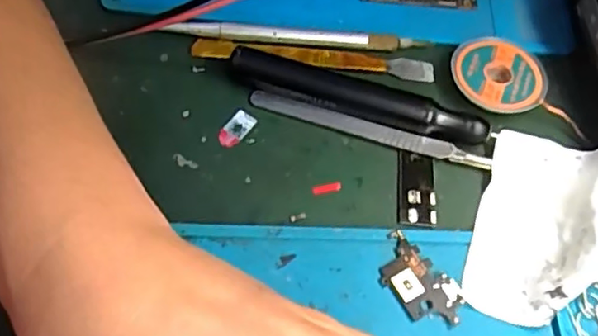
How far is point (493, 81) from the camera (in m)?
0.293
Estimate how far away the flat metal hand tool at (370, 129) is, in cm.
28.4
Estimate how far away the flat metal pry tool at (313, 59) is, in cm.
30.3
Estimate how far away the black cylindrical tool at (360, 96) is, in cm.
28.6
